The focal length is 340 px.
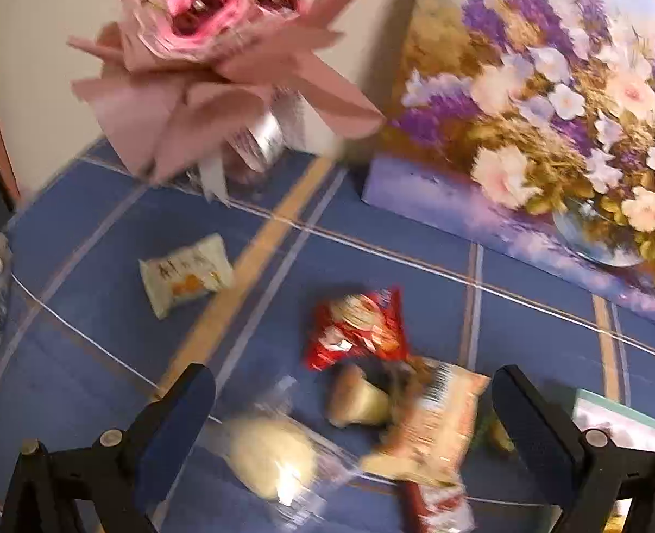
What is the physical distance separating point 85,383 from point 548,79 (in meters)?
0.533

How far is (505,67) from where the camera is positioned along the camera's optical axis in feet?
0.863

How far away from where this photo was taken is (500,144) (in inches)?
12.35

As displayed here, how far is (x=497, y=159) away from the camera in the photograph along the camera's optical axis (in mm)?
324

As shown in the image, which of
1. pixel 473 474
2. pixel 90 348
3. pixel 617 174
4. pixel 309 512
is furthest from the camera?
pixel 617 174

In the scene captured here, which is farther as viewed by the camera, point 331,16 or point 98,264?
point 98,264

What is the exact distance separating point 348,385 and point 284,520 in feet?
0.376

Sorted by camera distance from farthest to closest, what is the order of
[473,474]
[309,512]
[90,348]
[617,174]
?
[617,174] > [90,348] > [473,474] > [309,512]

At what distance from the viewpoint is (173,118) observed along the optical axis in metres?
0.270

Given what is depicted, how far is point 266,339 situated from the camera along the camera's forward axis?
28.0 centimetres

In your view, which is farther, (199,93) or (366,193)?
(366,193)

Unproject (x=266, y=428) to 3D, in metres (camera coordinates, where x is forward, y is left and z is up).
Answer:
(0.192, 0.040, -0.102)

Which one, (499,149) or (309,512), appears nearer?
(309,512)

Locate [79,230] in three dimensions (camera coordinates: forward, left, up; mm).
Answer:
(333, 314, 46)

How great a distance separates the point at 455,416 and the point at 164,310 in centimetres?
25.4

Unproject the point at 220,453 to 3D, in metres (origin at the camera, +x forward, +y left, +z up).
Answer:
(0.212, 0.082, -0.138)

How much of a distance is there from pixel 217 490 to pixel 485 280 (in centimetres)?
34.1

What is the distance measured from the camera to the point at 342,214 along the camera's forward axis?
15.59 inches

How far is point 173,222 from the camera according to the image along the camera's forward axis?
35.8 centimetres

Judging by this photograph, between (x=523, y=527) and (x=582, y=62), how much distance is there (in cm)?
45.0

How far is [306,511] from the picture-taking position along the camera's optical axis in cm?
19.0

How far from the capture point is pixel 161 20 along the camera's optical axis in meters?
0.184

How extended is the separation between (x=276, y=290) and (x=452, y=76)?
0.285m
